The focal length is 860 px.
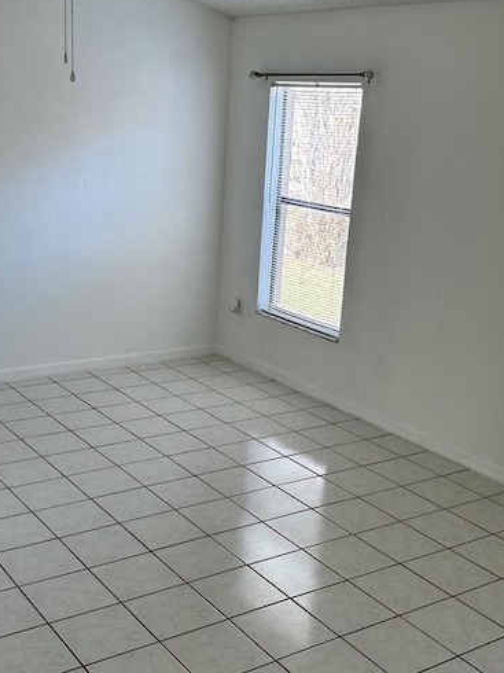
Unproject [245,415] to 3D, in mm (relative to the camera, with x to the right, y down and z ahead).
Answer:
(-38, 431, 4671)

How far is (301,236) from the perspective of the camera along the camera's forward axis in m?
5.06

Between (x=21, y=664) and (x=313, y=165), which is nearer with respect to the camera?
(x=21, y=664)

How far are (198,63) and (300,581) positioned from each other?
3.46 meters

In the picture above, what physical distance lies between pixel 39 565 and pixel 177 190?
2997 mm

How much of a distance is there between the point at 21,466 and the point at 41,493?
1.05 feet

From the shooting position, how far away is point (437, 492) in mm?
3825

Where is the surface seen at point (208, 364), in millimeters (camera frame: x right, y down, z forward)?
(-286, 185, 5579)

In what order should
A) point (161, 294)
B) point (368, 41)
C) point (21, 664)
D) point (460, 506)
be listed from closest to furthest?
point (21, 664) < point (460, 506) < point (368, 41) < point (161, 294)

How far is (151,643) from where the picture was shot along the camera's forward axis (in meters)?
2.58

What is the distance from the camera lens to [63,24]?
4.78 meters

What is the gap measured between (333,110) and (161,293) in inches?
61.9

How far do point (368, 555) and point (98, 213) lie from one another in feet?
9.22

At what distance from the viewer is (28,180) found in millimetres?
4842

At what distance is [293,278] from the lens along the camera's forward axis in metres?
5.18

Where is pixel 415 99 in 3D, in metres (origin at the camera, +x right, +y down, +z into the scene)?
(0.78, -1.12, 4.22)

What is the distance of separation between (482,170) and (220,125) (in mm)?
2076

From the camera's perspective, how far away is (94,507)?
3.45m

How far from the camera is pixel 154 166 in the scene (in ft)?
17.4

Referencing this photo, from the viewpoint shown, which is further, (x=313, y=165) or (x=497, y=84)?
(x=313, y=165)

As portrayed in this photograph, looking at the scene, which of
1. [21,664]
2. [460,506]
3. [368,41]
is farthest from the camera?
[368,41]

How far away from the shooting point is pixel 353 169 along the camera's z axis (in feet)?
15.2
